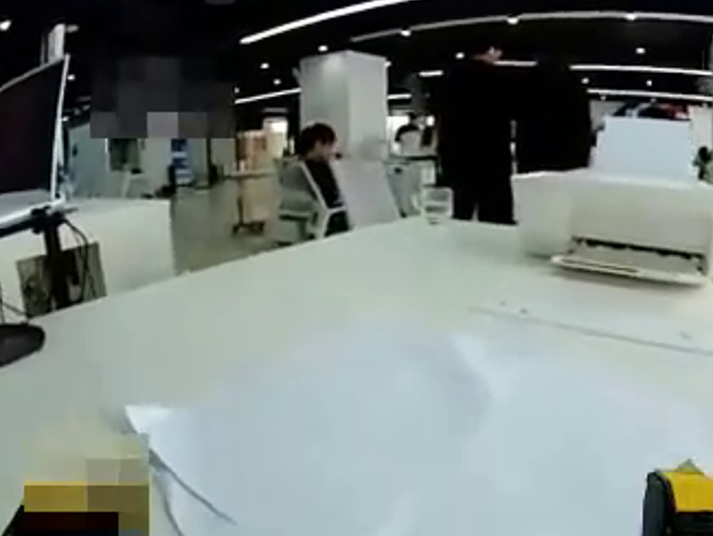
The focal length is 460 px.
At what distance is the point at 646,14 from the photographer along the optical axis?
3782 millimetres

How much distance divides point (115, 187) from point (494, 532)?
3.68 meters

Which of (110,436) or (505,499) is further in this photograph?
(110,436)

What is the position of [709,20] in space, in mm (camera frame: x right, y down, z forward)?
(3814, -2747, 3412)

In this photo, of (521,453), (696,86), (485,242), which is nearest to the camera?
(521,453)

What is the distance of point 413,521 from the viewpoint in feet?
0.72

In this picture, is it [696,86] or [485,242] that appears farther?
[696,86]

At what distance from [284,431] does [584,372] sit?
0.848ft

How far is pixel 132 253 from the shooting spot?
1954 millimetres

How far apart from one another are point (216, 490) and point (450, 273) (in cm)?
52.1

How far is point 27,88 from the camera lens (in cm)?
63.6

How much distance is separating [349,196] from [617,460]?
150.7 centimetres

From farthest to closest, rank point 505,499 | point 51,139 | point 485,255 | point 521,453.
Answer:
point 485,255 → point 51,139 → point 521,453 → point 505,499

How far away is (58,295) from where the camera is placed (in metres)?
0.80

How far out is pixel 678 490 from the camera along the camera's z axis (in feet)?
0.24

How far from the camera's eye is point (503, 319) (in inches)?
19.65

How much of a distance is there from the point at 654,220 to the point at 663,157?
11.44 inches

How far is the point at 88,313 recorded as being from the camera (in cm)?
56.2

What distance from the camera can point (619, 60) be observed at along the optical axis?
15.712 ft

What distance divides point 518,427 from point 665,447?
0.355 ft

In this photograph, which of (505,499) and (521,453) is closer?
(505,499)

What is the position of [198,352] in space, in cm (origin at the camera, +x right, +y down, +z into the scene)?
(-16.0, 8.5, 44.3)

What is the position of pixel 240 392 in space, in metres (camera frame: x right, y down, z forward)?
(-0.097, 0.102, 0.365)
